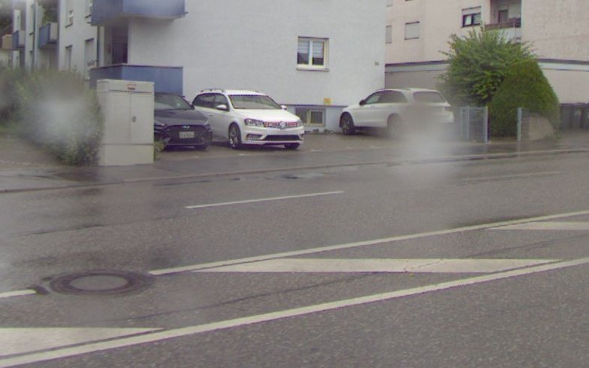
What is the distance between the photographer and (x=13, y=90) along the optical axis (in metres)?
25.4

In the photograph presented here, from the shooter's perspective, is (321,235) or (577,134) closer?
(577,134)

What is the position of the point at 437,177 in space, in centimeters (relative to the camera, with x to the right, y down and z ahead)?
(236, -13, 1295)

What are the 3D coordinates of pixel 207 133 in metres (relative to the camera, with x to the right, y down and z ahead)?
(-2.10, -1.15, 17.60)

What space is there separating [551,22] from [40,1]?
2756cm

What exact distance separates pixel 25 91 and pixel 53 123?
259 inches

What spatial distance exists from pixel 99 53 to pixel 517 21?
2563 cm

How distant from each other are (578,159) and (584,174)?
3167 mm

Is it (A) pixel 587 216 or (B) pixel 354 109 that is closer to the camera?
(A) pixel 587 216

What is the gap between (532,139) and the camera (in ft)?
82.9

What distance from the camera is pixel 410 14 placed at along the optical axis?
5494 centimetres

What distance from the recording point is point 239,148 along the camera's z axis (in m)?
16.9

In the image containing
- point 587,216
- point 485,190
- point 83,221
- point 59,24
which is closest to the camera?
point 587,216

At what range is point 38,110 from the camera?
18.0 metres

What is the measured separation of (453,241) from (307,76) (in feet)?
66.3

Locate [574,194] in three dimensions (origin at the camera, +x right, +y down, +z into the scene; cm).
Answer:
(397, 10, 1140)

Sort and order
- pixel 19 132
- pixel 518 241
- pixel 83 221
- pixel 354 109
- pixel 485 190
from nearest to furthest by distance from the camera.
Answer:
pixel 518 241 → pixel 485 190 → pixel 83 221 → pixel 19 132 → pixel 354 109

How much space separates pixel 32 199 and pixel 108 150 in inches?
165

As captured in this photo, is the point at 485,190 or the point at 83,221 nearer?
the point at 485,190

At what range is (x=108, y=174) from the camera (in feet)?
45.1

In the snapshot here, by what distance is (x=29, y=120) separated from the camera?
19551 millimetres

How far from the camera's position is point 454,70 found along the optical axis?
2654 centimetres

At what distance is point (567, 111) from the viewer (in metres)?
29.0
